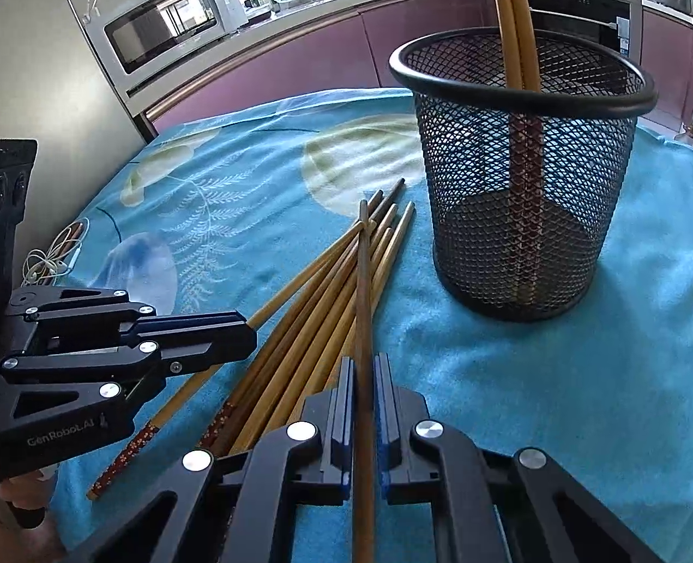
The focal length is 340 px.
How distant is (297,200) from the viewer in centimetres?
22.2

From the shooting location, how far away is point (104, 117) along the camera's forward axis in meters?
0.414

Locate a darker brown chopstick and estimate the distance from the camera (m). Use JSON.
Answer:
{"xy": [365, 300], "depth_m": 0.148}

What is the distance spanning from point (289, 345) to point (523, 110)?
12.9 cm

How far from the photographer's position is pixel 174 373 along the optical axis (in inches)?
4.58

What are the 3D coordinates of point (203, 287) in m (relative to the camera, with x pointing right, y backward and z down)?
(-0.090, -0.197, 0.004)

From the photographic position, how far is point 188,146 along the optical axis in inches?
14.65

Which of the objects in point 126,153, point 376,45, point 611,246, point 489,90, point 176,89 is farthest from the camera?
point 376,45

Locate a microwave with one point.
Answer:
(168, 22)

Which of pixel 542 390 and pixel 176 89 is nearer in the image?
pixel 542 390

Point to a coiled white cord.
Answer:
(50, 262)

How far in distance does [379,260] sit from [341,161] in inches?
4.26

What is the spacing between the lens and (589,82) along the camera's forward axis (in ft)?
0.293

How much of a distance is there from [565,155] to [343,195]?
0.505 feet

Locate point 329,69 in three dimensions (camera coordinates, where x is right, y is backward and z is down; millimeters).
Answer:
(-57, -836, -617)

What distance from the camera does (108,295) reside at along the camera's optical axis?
0.140 m

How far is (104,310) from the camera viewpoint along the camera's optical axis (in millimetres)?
129

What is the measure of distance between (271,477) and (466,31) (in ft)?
0.546

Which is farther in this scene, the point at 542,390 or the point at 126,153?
the point at 126,153

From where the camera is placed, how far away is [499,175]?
0.086m
